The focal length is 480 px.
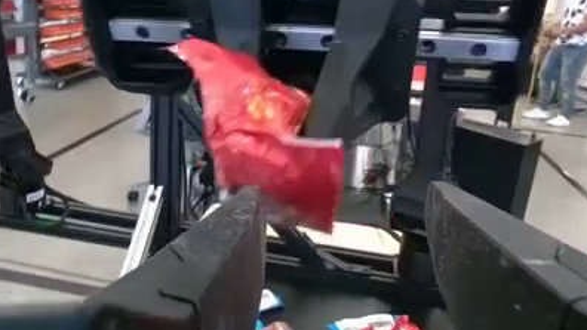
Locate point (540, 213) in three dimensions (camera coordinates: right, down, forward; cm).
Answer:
(153.6, 30.1, 301.0)

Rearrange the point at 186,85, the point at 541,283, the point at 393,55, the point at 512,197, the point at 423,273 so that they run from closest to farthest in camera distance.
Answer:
the point at 541,283 → the point at 393,55 → the point at 186,85 → the point at 423,273 → the point at 512,197

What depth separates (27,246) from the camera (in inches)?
87.23

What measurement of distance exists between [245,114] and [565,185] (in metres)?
3.922

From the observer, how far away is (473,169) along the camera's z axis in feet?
8.696

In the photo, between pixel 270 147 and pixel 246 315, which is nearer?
pixel 246 315

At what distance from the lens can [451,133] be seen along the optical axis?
0.581 metres

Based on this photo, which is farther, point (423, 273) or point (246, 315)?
point (423, 273)

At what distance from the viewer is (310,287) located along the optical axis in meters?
0.660

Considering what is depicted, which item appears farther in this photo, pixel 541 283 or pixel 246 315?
pixel 246 315

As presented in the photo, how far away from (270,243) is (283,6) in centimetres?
55.9

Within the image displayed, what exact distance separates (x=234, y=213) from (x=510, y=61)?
0.159m

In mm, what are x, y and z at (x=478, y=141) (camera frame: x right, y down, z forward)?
(1010, -133, 2626)

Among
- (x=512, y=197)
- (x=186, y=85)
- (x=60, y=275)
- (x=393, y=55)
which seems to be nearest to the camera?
(x=393, y=55)

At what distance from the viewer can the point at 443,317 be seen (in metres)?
0.623

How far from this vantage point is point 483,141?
102.65 inches

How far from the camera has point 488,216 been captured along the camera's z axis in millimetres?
87

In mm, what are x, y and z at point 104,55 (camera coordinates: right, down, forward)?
(-80, -47, 202)

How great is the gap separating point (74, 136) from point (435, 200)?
12.502ft

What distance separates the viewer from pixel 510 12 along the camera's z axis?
0.191m

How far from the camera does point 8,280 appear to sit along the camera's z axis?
1.973 m

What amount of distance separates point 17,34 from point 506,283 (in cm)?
466.3

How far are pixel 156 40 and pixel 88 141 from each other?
357.9cm
